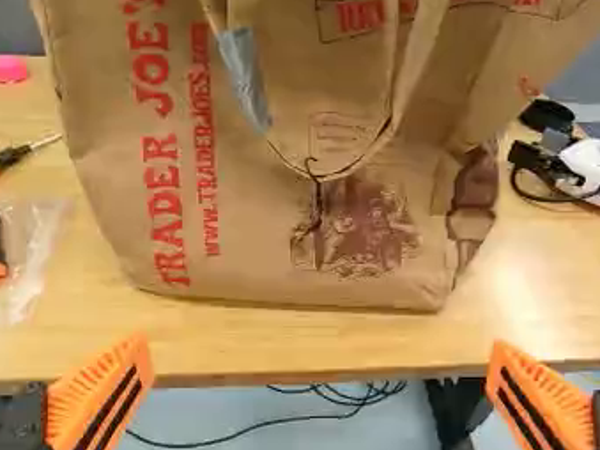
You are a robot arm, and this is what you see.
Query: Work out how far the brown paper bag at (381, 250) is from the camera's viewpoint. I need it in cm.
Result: Close to 35.4 centimeters.
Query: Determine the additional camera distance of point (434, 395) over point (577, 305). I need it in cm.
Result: Point (434, 395) is 64.8 centimeters farther back.
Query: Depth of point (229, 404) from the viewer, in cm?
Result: Roughly 103.0 centimeters.
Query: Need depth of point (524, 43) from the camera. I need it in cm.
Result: Looks like 27.5 centimeters.
